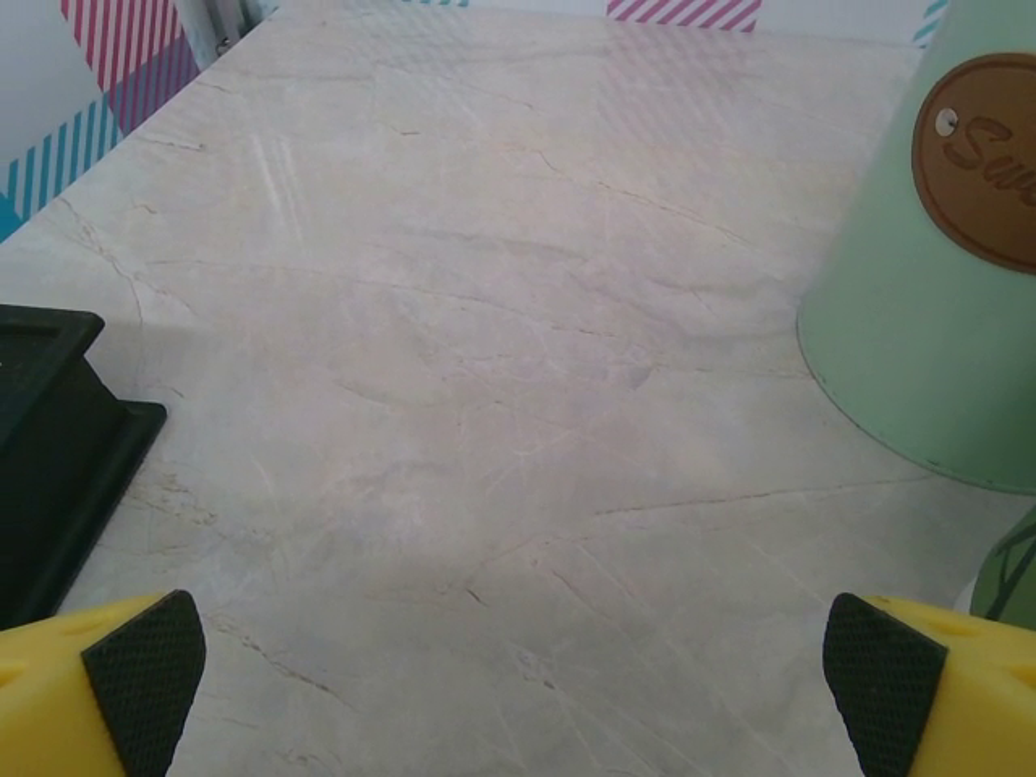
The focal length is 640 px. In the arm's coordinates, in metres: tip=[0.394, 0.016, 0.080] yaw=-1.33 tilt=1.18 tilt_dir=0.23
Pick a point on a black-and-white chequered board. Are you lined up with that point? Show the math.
Black-and-white chequered board: pixel (47, 462)
Going straight down, the gripper lands at: (508, 739)
Error right in the image ≈ -0.114 m
Error up in the image ≈ 0.056 m
Image right, in the arm's axes = (cos(yaw), sin(yaw)) = (cos(-1.33), sin(-1.33)) = (0.238, -0.971)
Image up, in the arm's axes = (-sin(yaw), cos(yaw)) = (0.971, 0.238)
Move = error right × image right + error up × image up = -0.114 × (0.238, -0.971) + 0.056 × (0.971, 0.238) = (0.027, 0.124) m
Goal = tip + move = (0.394, 0.016) + (0.027, 0.124) = (0.421, 0.140) m
Length of the move = √(0.027² + 0.124²) = 0.127 m
Lined up (within 0.02 m)? 0.127 ≥ 0.02, so no
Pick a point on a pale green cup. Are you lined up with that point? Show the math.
Pale green cup: pixel (931, 275)
Going straight down, the gripper lands at: (508, 739)
Error right in the image ≈ 0.104 m
Error up in the image ≈ 0.088 m
Image right, in the arm's axes = (cos(yaw), sin(yaw)) = (cos(-1.33), sin(-1.33)) = (0.238, -0.971)
Image up, in the arm's axes = (-sin(yaw), cos(yaw)) = (0.971, 0.238)
Move = error right × image right + error up × image up = 0.104 × (0.238, -0.971) + 0.088 × (0.971, 0.238) = (0.110, -0.080) m
Goal = tip + move = (0.394, 0.016) + (0.110, -0.080) = (0.504, -0.064) m
Length of the move = √(0.110² + (-0.080)²) = 0.136 m
Lined up (within 0.02 m)? 0.136 ≥ 0.02, so no
